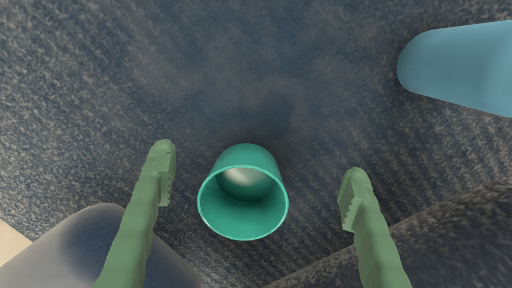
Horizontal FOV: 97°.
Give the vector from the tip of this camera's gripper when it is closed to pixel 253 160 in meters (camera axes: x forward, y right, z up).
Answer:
(0.057, -0.005, 0.005)

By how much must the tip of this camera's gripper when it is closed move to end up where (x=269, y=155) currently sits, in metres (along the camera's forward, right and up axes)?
(0.098, 0.013, 0.008)

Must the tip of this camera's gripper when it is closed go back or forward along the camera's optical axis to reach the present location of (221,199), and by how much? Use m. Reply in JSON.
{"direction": "forward", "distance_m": 0.114}

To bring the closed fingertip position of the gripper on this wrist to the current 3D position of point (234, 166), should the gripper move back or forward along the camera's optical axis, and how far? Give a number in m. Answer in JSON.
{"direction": "forward", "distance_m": 0.043}

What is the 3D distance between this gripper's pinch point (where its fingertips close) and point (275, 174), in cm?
5.8

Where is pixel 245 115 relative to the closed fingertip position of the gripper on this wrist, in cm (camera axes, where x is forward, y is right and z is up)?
(9.7, -1.5, 5.5)

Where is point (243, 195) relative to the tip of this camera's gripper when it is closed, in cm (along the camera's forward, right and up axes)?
(12.8, -1.9, -4.7)

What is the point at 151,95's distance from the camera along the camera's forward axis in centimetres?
26.5

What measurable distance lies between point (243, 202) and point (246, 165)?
4.11 inches

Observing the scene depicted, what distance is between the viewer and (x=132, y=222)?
9.4 centimetres

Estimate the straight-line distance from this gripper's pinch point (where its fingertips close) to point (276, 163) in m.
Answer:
0.106

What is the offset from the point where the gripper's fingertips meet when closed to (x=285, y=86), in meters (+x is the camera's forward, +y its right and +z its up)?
(0.084, 0.031, 0.086)

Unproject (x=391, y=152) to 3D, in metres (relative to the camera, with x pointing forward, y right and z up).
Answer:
(0.287, 0.170, -0.011)

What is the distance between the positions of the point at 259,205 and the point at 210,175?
0.325ft

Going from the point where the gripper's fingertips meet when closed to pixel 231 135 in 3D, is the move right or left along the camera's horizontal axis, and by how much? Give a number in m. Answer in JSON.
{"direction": "left", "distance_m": 0.033}

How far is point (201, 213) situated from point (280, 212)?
8.5cm

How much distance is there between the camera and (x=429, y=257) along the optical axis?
18.6 centimetres

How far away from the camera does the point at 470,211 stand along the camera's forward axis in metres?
0.192

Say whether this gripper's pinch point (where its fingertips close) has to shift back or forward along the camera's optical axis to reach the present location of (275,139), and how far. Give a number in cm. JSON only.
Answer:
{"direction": "forward", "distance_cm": 10.8}

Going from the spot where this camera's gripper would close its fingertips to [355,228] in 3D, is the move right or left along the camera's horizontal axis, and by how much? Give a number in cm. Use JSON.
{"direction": "right", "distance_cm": 5.7}
